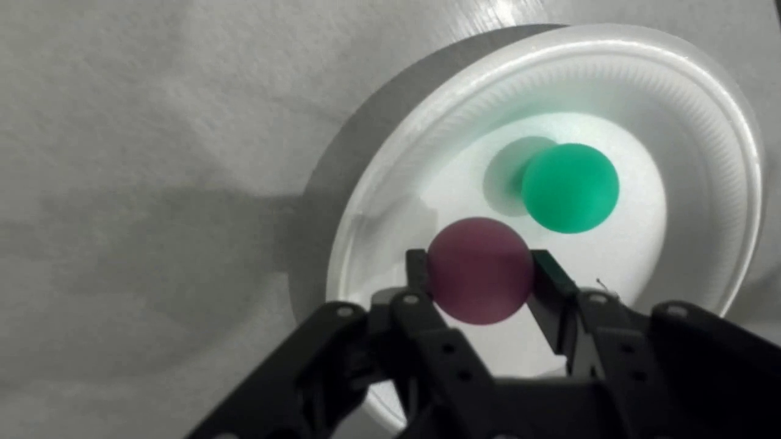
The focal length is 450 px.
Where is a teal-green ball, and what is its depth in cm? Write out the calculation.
Position in the image: (570, 188)
Opposite edges: (520, 188), (619, 188)
Apparent size = 619 − 520 = 99 px
True size ≈ 3.9 cm
Distance = focal length × true size / apparent size = 450 × 3.9 / 99 = 17.7 cm
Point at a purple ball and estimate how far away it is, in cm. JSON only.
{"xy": [478, 286], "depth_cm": 14.7}
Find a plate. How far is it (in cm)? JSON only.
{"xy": [714, 200], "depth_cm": 22.3}
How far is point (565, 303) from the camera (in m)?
0.132
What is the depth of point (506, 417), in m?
0.075
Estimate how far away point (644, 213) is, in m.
0.234
